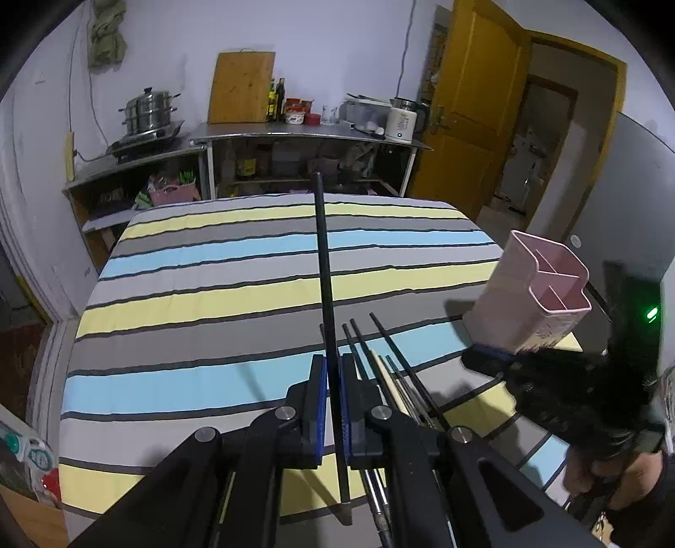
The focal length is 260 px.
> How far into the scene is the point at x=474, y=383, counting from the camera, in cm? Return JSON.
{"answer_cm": 24.6}
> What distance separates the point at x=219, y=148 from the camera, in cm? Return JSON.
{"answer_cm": 106.9}
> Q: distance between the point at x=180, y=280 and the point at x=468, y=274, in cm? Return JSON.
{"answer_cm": 43.6}
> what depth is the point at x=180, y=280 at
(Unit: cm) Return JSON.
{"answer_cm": 29.1}
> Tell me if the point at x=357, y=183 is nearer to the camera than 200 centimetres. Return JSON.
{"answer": true}
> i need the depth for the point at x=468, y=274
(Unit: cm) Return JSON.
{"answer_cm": 39.4}
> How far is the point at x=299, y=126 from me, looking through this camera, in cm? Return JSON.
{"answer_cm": 108.2}
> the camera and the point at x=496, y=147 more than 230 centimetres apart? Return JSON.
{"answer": false}
